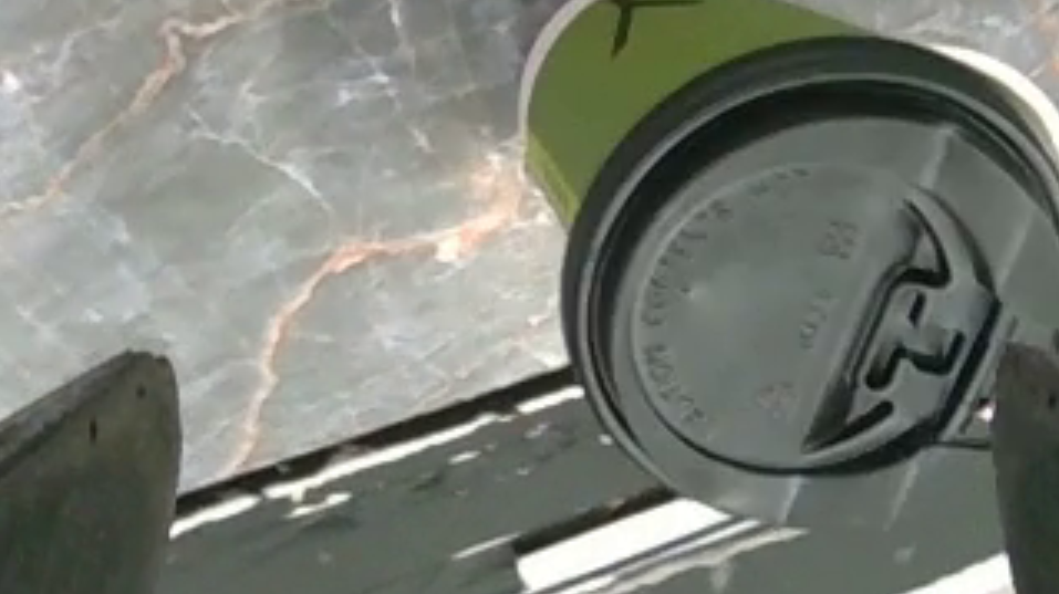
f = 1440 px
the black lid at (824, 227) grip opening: 0.09 meters
